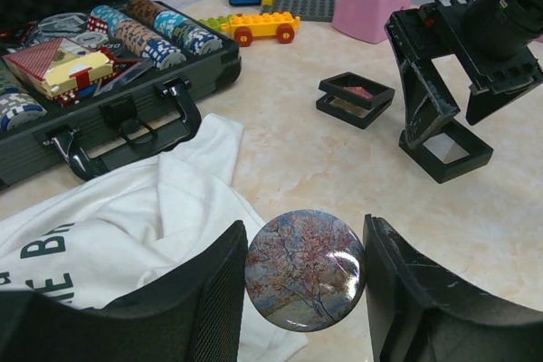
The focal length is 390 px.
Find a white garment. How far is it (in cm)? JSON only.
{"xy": [140, 218], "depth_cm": 32.2}
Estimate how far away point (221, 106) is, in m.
0.475
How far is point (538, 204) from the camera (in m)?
0.375
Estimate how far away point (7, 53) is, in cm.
43.1
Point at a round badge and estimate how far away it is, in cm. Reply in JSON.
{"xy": [306, 279], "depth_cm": 12.9}
